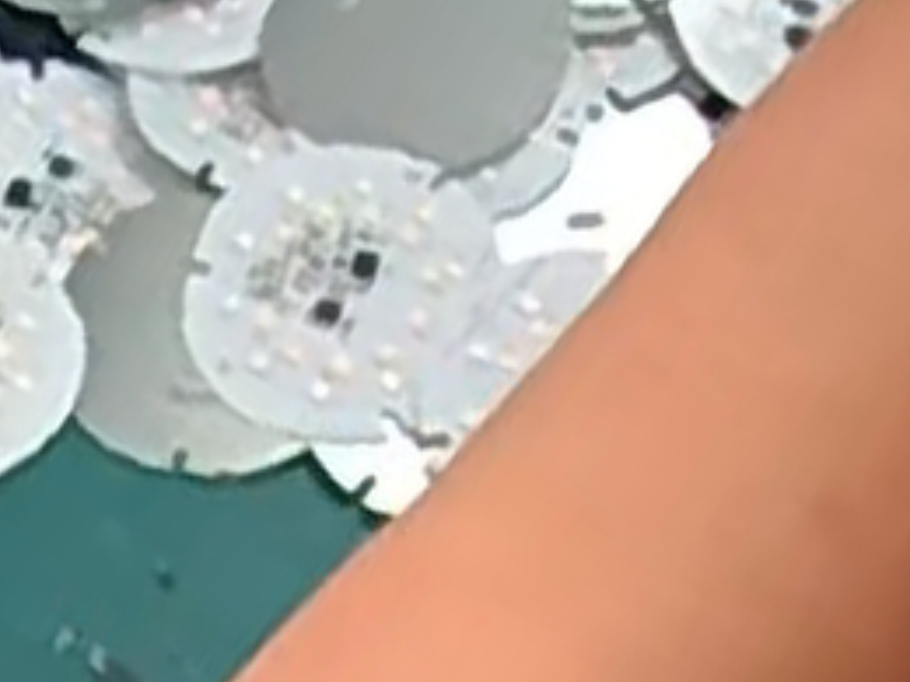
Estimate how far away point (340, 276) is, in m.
0.484
